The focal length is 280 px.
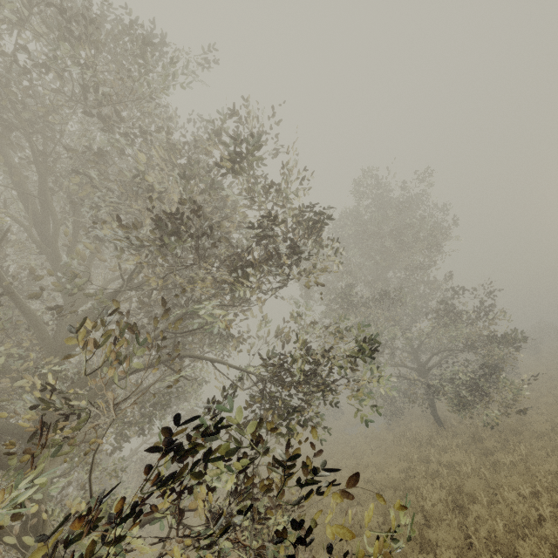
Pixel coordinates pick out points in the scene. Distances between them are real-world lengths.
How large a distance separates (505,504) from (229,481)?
369 inches

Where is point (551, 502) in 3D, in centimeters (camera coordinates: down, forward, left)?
(601, 749, -732)

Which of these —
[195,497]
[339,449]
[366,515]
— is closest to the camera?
[366,515]

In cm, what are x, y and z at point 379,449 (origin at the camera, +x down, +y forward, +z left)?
(958, 1568, -566)

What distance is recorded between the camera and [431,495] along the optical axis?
917 cm

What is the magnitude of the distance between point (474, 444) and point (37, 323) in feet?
56.7

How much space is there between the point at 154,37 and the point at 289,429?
10.1 metres

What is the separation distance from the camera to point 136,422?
26.7 feet

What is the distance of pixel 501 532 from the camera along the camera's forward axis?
712cm

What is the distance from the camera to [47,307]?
5.04 metres

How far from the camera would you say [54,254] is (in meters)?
6.64

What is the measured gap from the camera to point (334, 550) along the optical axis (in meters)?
8.52

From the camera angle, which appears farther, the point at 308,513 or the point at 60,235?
the point at 308,513

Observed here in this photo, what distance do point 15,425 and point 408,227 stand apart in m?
17.2

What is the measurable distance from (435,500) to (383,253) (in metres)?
11.7

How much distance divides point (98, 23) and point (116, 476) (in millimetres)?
10517

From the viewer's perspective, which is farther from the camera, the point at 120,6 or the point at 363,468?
the point at 363,468

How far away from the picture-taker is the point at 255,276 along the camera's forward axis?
5.36 m

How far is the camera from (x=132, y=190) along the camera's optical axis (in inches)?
249

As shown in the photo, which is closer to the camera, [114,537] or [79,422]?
[114,537]

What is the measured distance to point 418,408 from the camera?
72.1 ft

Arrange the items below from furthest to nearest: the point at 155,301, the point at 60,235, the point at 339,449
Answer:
1. the point at 339,449
2. the point at 60,235
3. the point at 155,301

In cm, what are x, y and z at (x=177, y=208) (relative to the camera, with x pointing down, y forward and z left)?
(-110, 438, 159)
